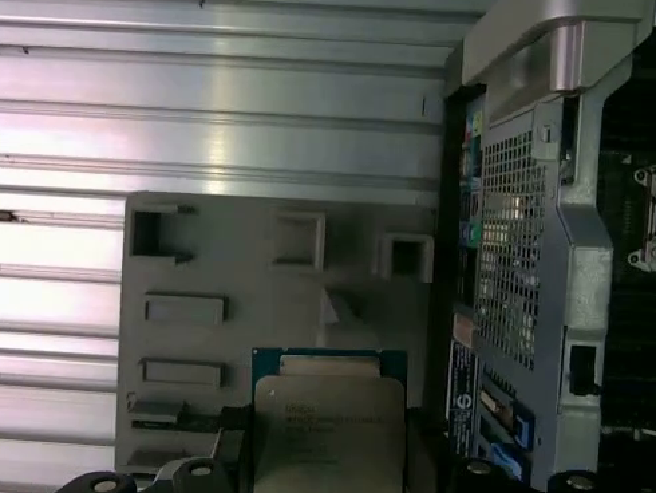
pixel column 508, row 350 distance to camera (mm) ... 270
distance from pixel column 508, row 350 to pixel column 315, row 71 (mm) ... 224
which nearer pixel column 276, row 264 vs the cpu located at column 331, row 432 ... cpu located at column 331, row 432
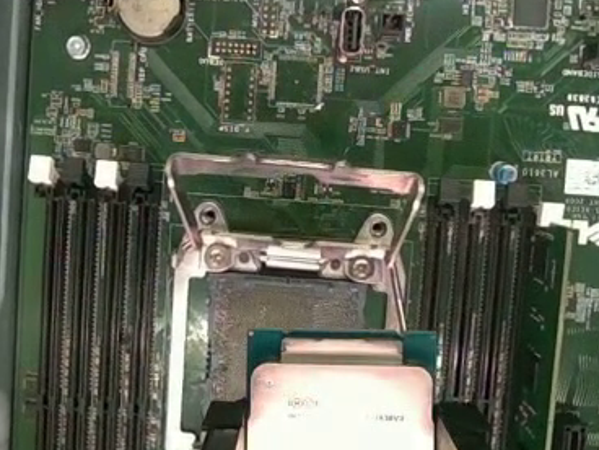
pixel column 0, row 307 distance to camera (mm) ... 216
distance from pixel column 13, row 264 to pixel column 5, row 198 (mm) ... 24
